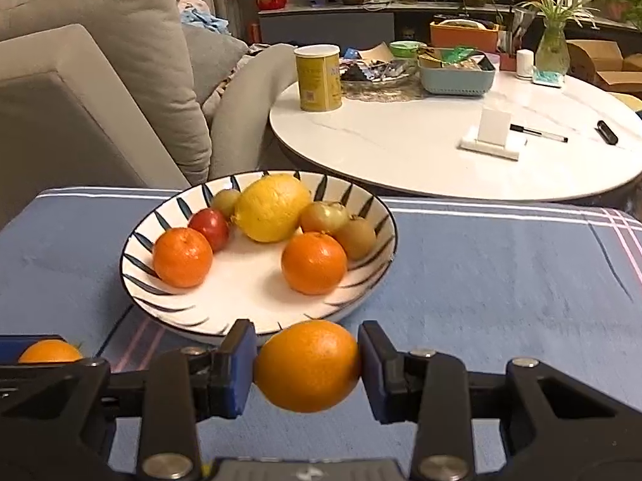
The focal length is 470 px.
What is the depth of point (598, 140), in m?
0.713
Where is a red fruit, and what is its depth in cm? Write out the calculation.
Location: (207, 221)
Edges: (197, 212), (226, 241)
Size in pixels = sqrt((226 - 197)^2 + (241 - 212)^2) = 41 px
Actual size ≈ 3.0 cm
Depth = focal length * actual size / size in pixels = 470 * 3.0 / 41 = 34.4 cm
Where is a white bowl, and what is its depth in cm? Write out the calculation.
Location: (245, 284)
Edges: (123, 281), (395, 227)
Size in pixels = sqrt((395 - 123)^2 + (281 - 227)^2) = 277 px
Actual size ≈ 17.5 cm
Depth = focal length * actual size / size in pixels = 470 * 17.5 / 277 = 29.7 cm
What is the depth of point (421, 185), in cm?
63.0
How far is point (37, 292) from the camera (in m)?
0.318
